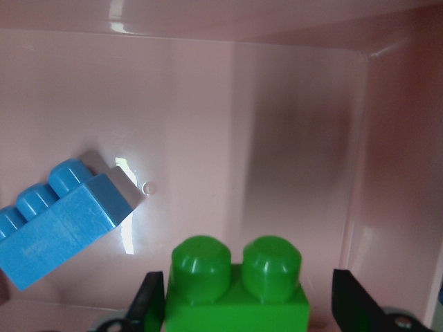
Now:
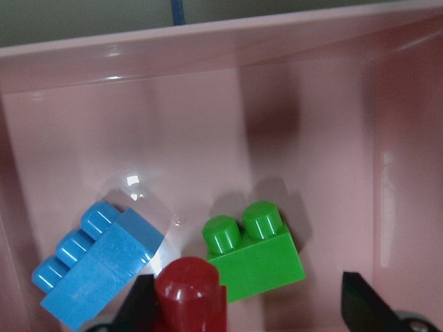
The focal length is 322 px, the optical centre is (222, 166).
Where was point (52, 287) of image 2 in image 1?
[4, 237]
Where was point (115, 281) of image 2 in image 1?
[72, 243]
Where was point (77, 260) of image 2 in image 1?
[36, 214]
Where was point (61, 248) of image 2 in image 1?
[22, 199]
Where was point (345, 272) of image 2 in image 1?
on the gripper
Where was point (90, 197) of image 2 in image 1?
[64, 153]
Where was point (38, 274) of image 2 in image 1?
out of view
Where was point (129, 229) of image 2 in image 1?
[97, 193]
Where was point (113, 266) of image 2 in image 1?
[72, 228]
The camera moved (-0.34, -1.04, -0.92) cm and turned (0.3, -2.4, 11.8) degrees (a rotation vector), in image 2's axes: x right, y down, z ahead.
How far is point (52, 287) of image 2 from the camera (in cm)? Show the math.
Match in image 1: (4, 237)
Lens distortion: small
Corrected for the turn = (4, 237) rotated by (-0.3, 2.4, -11.8) degrees = (41, 278)
Parallax in x = 41 - 52 = -11 px
Pixels from centre = 41 - 222 = -181 px
Depth = (focal length × move right - pixels from centre × move ahead) / parallax = (322 × (-0.34) - (-181) × (-0.92)) / (-11) = (-109.48 - 166.52) / (-11) = -276 / (-11) = 25.1 cm
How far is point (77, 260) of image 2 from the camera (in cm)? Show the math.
Match in image 1: (36, 214)
Lens distortion: small
Corrected for the turn = (36, 214) rotated by (-0.3, 2.4, -11.8) degrees = (67, 250)
Parallax in x = 67 - 77 = -10 px
Pixels from centre = 67 - 222 = -155 px
Depth = (focal length × move right - pixels from centre × move ahead) / parallax = (322 × (-0.34) - (-155) × (-0.92)) / (-10) = (-109.48 - 142.6) / (-10) = -252.08 / (-10) = 25.2 cm
